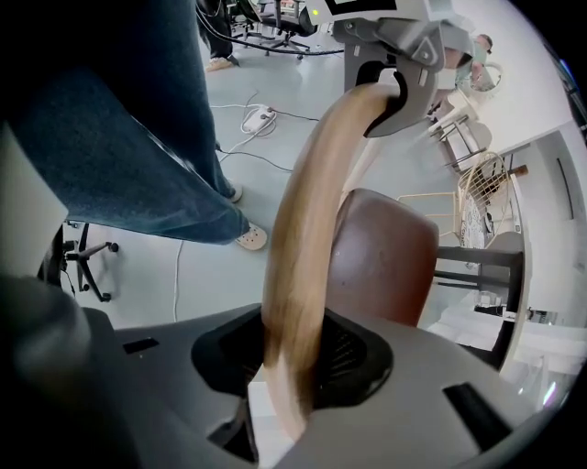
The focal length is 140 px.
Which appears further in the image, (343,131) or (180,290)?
(180,290)

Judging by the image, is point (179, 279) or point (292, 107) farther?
point (292, 107)

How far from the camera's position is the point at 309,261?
0.238 feet

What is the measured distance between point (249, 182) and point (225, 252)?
0.388 metres

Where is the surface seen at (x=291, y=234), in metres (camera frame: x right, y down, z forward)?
(-0.002, -0.001, 0.073)

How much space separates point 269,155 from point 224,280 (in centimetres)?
73.0

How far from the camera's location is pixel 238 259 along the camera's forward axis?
649mm

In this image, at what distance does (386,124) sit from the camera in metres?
0.094

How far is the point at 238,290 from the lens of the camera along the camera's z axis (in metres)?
0.633

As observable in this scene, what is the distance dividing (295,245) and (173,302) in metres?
0.885

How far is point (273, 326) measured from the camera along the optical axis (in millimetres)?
71

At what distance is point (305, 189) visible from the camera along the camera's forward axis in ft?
0.244

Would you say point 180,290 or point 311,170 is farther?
point 180,290

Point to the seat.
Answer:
(386, 256)

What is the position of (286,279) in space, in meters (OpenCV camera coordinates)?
(-0.005, 0.024, 0.072)

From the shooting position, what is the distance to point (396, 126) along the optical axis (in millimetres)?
92

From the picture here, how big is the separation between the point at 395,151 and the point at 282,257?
4.826 ft

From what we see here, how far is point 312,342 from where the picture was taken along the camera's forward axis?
7.2 cm
